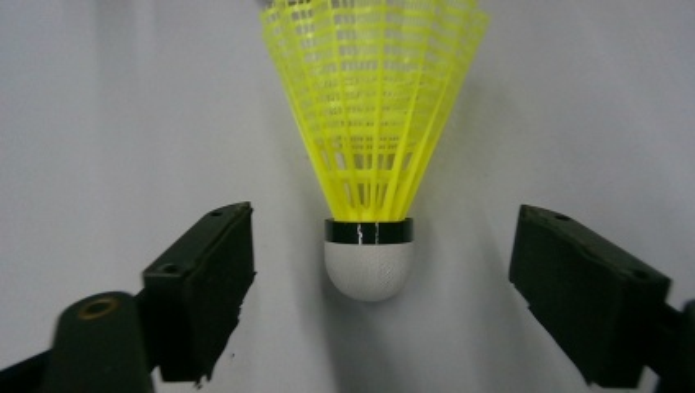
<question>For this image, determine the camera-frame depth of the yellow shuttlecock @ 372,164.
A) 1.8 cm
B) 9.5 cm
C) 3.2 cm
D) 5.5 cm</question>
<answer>B</answer>
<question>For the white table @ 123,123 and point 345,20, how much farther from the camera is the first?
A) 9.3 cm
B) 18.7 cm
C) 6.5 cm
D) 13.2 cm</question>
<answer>C</answer>
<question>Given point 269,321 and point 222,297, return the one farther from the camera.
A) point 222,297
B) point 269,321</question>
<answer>B</answer>
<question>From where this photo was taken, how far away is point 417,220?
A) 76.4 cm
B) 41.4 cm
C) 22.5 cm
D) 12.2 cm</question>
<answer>D</answer>
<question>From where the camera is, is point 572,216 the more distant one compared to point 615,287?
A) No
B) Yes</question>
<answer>B</answer>
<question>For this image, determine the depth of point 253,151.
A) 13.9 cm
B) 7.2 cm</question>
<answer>A</answer>
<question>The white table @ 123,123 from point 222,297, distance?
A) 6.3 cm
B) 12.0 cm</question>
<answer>B</answer>
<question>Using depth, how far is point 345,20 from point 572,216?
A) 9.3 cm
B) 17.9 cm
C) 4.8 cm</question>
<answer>A</answer>
